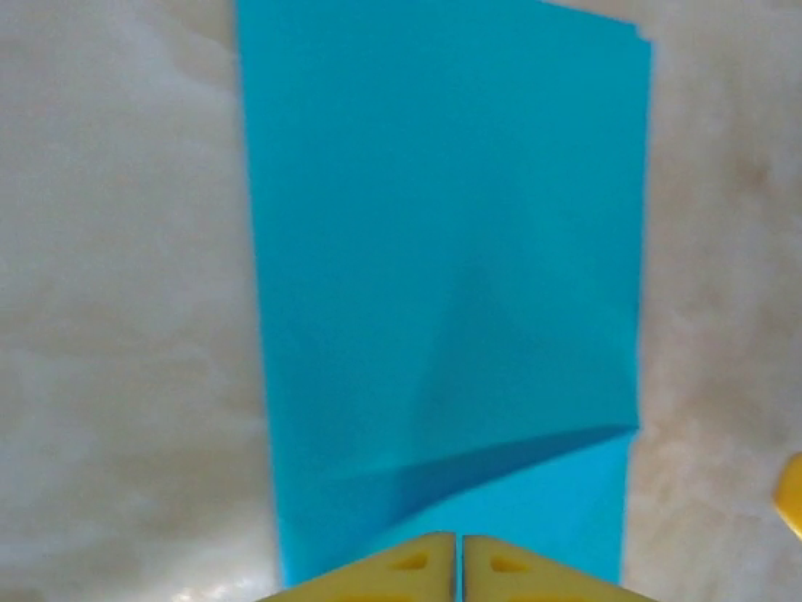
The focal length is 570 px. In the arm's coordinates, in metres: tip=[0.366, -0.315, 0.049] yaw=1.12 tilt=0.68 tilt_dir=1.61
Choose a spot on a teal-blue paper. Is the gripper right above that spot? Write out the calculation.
Teal-blue paper: at (446, 149)
Where the gripper would land: (375, 501)
Gap right in the image ≈ 0.016 m
Gap up in the image ≈ 0.071 m
Image right, in the arm's axes = (cos(yaw), sin(yaw)) = (cos(1.12), sin(1.12)) = (0.436, 0.900)
Image up, in the arm's axes = (-sin(yaw), cos(yaw)) = (-0.900, 0.436)
Move = gap right × image right + gap up × image up = 0.016 × (0.436, 0.900) + 0.071 × (-0.900, 0.436) = (-0.057, 0.045) m
Target = tip + move = (0.366, -0.315) + (-0.057, 0.045) = (0.309, -0.270) m
Distance to move = √((-0.057)² + 0.045²) = 0.073 m
Lined up (within 0.02 m)? 0.073 ≥ 0.02, so no
